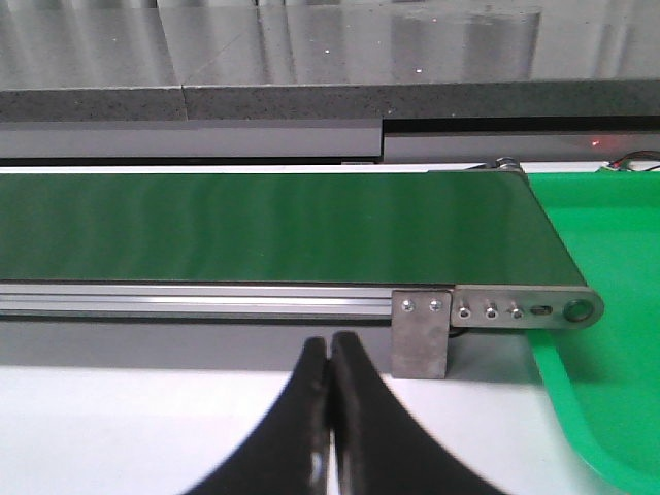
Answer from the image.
Where does the green tray near (x=601, y=368) sit, left or right, with respect to the gripper?
A: right
B: left
Answer: A
i need the depth for the green tray near (x=601, y=368)
A: 156 mm
B: 318 mm
Answer: B
